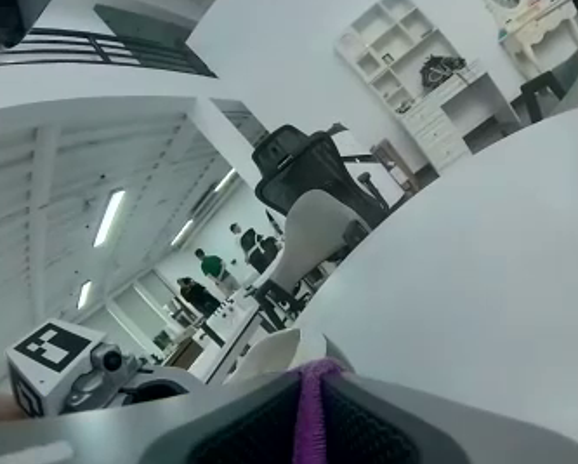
Input: Find the distance between the spot at (x=82, y=228) and the camera. Answer in cm. Tell me briefly.
Output: Depth: 306 cm.
Input: Tell me if the spot at (x=191, y=348) is nearer to the camera than 520 cm. Return a boolean.
Output: True
Input: I'm wondering how far the spot at (x=125, y=174) is from the spot at (x=250, y=51). Answer in cm. Tell me briefly.
Output: 214 cm
Input: Which has the larger depth value, the spot at (x=412, y=68) or the spot at (x=250, y=51)? Answer in a sentence.
Output: It would be the spot at (x=250, y=51).
Input: Quick one: depth of the spot at (x=490, y=68) (cm)? Tell me briefly.
Output: Approximately 209 cm.
Input: Please report the distance between the lens and the spot at (x=450, y=108). Answer in cm. Tell me briefly.
Output: Somewhere near 239 cm.
Input: What's the distance from my viewpoint to the spot at (x=125, y=174) (cm)? Tell me briefly.
Output: Roughly 305 cm.
Input: I'm wondering how far the spot at (x=490, y=68) is from the spot at (x=450, y=108). Answer in cm. Answer in a sentence.
Output: It's about 64 cm.
